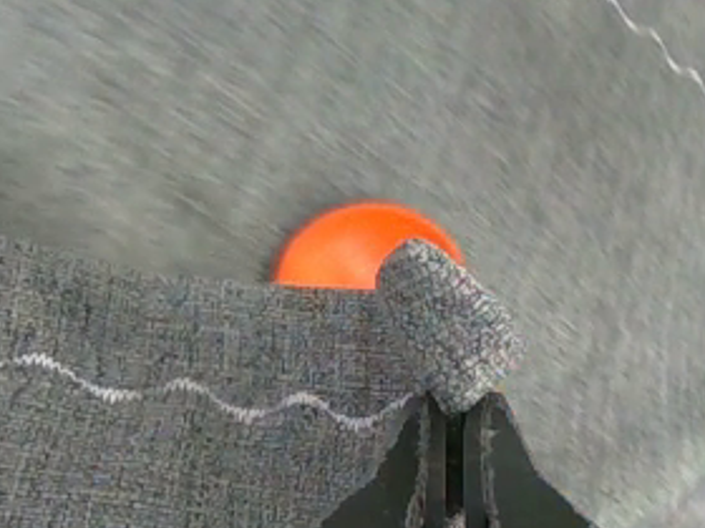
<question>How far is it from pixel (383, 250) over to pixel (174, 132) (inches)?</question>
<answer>2.0 inches</answer>
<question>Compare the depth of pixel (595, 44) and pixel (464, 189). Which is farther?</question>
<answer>pixel (595, 44)</answer>
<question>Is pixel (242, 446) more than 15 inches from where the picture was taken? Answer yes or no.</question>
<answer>no</answer>
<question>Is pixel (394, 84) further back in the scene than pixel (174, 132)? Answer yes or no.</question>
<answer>yes</answer>
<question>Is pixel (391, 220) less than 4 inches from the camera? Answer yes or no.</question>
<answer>no</answer>
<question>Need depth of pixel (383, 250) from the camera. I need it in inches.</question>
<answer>8.8 inches</answer>
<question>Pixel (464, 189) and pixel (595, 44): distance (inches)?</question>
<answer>3.1 inches</answer>
